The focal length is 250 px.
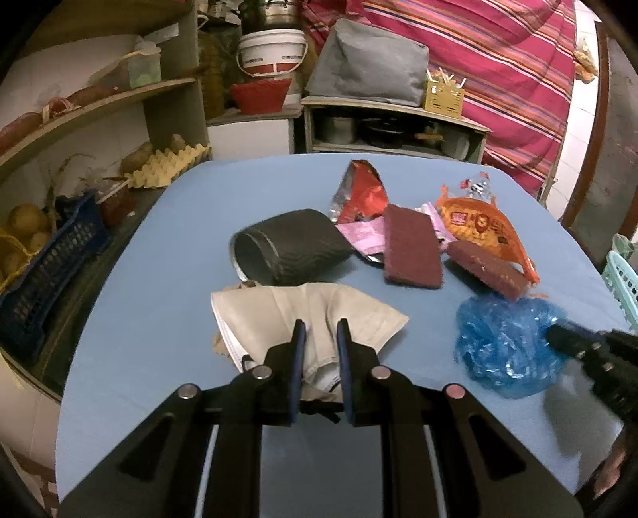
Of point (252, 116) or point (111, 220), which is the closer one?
point (111, 220)

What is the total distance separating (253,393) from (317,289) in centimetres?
8.7

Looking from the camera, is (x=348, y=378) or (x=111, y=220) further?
(x=111, y=220)

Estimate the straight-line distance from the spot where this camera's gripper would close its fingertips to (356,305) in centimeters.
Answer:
2.5

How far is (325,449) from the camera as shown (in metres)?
0.113

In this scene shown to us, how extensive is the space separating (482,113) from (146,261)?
5.113ft

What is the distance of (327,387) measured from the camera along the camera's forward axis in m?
0.101

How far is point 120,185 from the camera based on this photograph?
412 millimetres

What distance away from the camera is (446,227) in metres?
0.240

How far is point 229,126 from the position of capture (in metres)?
0.723

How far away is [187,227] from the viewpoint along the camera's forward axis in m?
0.274

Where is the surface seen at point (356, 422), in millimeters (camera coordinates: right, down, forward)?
(11, 48, 61)

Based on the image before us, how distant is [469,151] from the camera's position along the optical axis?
2.727 ft

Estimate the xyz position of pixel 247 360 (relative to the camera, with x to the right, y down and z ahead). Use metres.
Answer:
(-0.035, 0.048, 0.109)

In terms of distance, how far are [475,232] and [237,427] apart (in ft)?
0.864

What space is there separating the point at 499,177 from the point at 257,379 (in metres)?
0.585

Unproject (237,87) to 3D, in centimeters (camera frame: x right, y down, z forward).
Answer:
(-28.9, -60.8, 66.2)

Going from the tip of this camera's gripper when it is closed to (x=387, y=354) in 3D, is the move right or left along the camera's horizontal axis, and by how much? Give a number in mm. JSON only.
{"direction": "right", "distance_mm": 48}

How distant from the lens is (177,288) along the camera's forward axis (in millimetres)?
204

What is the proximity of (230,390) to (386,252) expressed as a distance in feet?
0.560

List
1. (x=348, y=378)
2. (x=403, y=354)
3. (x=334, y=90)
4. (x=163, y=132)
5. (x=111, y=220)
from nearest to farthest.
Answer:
(x=348, y=378) < (x=403, y=354) < (x=111, y=220) < (x=163, y=132) < (x=334, y=90)

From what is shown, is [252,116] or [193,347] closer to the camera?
[193,347]

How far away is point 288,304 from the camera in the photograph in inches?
5.18

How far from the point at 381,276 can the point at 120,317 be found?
254 mm

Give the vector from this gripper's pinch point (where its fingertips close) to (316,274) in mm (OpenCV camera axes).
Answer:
(-2, -25, 55)

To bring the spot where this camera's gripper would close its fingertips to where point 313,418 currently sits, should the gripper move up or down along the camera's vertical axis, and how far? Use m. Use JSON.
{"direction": "down", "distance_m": 0.061}

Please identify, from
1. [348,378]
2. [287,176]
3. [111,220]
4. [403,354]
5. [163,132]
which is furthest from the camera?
[163,132]
